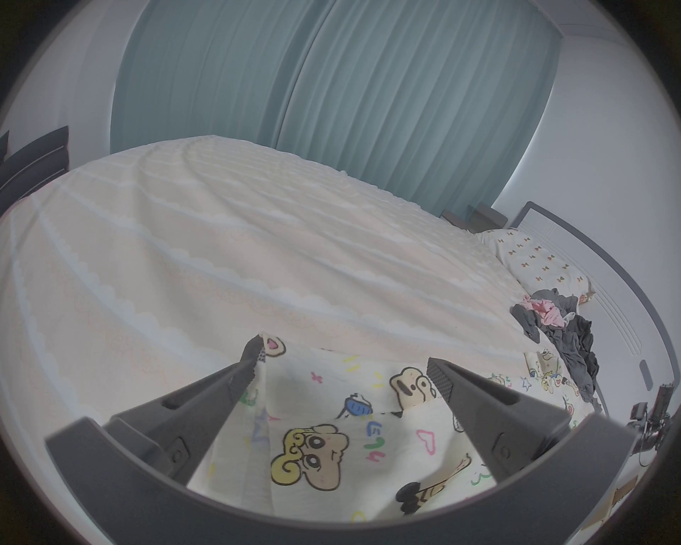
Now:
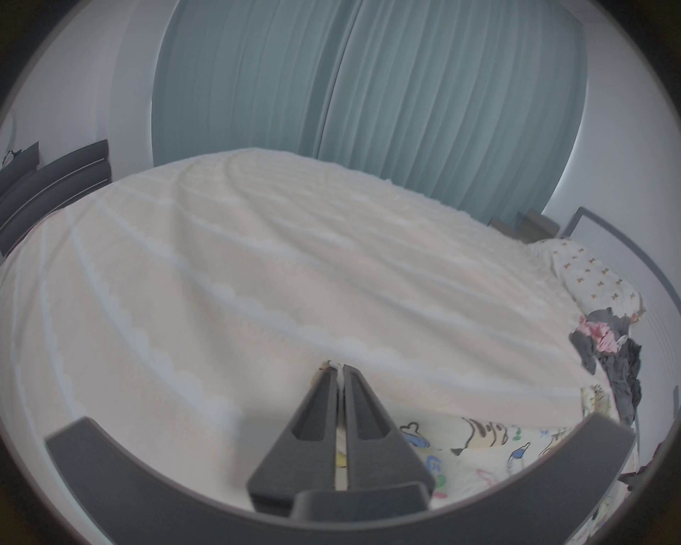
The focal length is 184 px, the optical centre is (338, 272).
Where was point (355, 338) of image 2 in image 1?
[290, 288]
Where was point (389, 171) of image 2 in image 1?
[346, 163]
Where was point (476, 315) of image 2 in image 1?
[407, 281]
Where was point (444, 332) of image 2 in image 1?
[373, 290]
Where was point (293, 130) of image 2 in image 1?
[254, 119]
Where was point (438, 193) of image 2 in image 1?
[392, 186]
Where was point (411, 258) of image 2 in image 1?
[350, 234]
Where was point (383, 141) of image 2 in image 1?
[341, 134]
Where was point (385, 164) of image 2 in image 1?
[342, 156]
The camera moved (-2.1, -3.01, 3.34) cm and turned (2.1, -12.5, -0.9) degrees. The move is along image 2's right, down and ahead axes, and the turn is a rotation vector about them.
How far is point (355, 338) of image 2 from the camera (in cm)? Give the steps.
In image 1: (290, 288)
Lens distortion: small
Corrected for the turn = (290, 288) rotated by (-2.1, 12.5, 0.9) degrees = (331, 294)
Shift in y = 294 - 338 = -44 px
Pixels from centre = 294 - 272 = 22 px
Depth = (focal length · move down - pixels from centre · move ahead) / shift = (184 · (-3.01) - 22 · 3.34) / (-44) = (-553.84 - 73.48) / (-44) = -627.32 / (-44) = 14.3 cm
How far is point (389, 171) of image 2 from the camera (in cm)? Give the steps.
In image 1: (346, 163)
Lens distortion: too large to triangulate
Depth ≈ 102.8 cm
